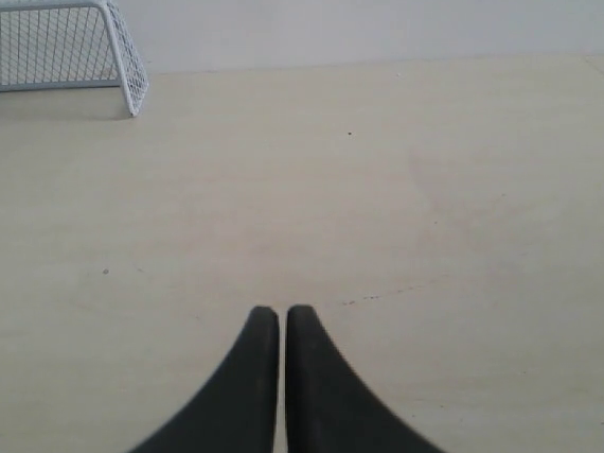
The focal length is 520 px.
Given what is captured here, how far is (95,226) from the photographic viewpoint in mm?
428

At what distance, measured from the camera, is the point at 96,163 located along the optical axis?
50.6cm

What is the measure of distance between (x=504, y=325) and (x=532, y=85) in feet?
1.269

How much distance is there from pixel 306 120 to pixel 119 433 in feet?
1.225

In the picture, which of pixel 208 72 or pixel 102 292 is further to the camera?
pixel 208 72

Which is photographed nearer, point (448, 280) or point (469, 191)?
point (448, 280)

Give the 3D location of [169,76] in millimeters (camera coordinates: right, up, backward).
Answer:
(-173, 195, -671)

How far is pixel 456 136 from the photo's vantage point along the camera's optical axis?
53.0 cm

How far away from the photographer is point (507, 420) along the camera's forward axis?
29.0 cm

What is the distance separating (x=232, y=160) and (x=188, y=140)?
0.067 metres

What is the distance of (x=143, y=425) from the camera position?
0.291 m

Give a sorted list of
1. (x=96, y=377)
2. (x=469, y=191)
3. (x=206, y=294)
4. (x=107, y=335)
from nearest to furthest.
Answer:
(x=96, y=377) → (x=107, y=335) → (x=206, y=294) → (x=469, y=191)

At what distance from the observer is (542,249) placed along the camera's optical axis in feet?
1.295

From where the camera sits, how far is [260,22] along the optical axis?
0.637m

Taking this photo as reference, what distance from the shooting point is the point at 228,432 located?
0.070 m

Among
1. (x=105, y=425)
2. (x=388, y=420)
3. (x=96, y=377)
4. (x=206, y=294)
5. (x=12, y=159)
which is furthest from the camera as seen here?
(x=12, y=159)

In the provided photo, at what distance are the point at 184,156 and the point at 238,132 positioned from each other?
0.228 feet

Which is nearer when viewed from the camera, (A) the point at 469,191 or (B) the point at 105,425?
(B) the point at 105,425

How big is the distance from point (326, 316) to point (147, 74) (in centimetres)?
46.8

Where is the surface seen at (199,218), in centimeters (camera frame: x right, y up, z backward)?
(-8.6, 0.7, -43.4)

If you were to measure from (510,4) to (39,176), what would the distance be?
57.3 centimetres

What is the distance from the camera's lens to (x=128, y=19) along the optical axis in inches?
24.57

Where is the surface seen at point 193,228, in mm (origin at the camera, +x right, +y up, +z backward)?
(-88, -2, -423)
